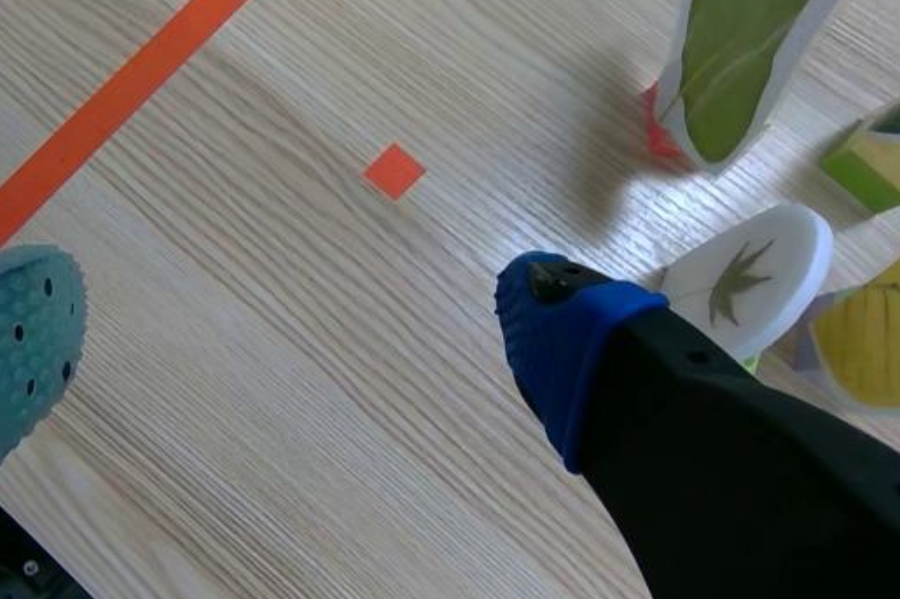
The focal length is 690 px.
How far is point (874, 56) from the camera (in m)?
0.330
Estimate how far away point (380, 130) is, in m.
0.314
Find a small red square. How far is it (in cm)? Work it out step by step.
Pixel: (397, 170)
Edge pixels: (379, 187), (410, 156)
Apparent span = sqrt((410 - 379)^2 + (187 - 156)^2) = 44 px
Real span ≈ 2.0 cm
Depth = focal length * real span / apparent span = 690 * 2.0 / 44 = 31.4 cm
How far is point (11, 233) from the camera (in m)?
0.297
